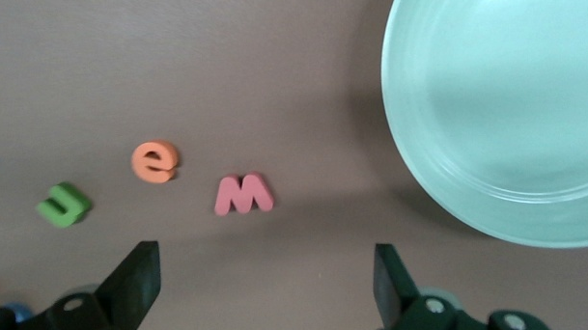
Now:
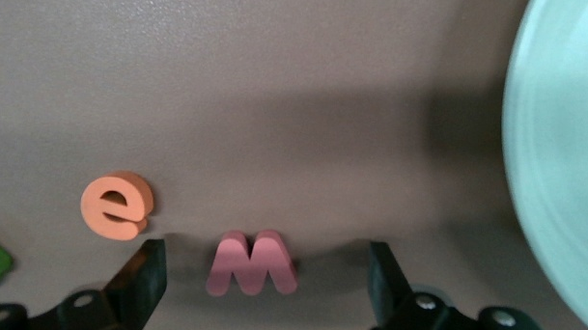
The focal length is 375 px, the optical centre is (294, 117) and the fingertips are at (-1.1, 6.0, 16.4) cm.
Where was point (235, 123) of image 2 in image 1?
[225, 104]
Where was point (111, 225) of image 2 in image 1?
[152, 173]
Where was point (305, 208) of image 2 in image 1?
[275, 156]
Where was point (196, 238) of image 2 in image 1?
[206, 180]
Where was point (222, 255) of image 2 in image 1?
[223, 189]
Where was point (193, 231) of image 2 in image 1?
[204, 174]
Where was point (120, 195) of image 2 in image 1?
[156, 154]
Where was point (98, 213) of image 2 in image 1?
[142, 167]
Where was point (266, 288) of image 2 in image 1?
[253, 207]
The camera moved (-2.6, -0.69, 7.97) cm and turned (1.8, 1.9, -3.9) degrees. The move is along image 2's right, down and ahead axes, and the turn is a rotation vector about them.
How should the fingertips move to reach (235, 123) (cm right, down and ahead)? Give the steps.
Same point in image 1: (225, 104)
Lens distortion: small
Corrected for the turn = (225, 104) rotated by (-1.8, -1.9, 3.9) degrees = (213, 111)
Shift in x = 213 − 235 = -22 px
Pixels from centre = 213 − 294 = -81 px
Depth = (focal length × move right − pixels from centre × move ahead) / shift = (375 × (-2.6) − (-81) × 7.97) / (-22) = (-975 − (-645.57)) / (-22) = -329.43 / (-22) = 15.0 cm
Right of the camera = (x − centre x) × depth / focal length = (235 − 294) × 15.0 / 375 = -2.4 cm
Down from the camera = (y − centre y) × depth / focal length = (123 − 117) × 15.0 / 375 = 0.2 cm
Offset = (right, down, depth) − fingertips = (-2.4, 0.2, 15.0) − (-1.1, 6.0, 16.4) = (-1.3, -5.8, -1.4) cm
Between the fingers? no
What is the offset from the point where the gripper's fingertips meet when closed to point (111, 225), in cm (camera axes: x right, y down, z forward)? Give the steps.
Same point in image 1: (152, 173)
Lens distortion: small
Corrected for the turn = (152, 173) rotated by (-1.8, -1.9, 3.9) degrees = (133, 176)
Shift in y = 176 − 225 = -49 px
Pixels from centre = 176 − 117 = 59 px
Depth = (focal length × move down − pixels from centre × move ahead) / shift = (375 × (-0.69) − 59 × 7.97) / (-49) = (-258.75 − 470.23) / (-49) = -728.98 / (-49) = 14.9 cm
Right of the camera = (x − centre x) × depth / focal length = (111 − 294) × 14.9 / 375 = -7.3 cm
Down from the camera = (y − centre y) × depth / focal length = (225 − 117) × 14.9 / 375 = 4.3 cm
Offset = (right, down, depth) − fingertips = (-7.3, 4.3, 14.9) − (-1.1, 6.0, 16.4) = (-6.2, -1.7, -1.5) cm
Between the fingers? no
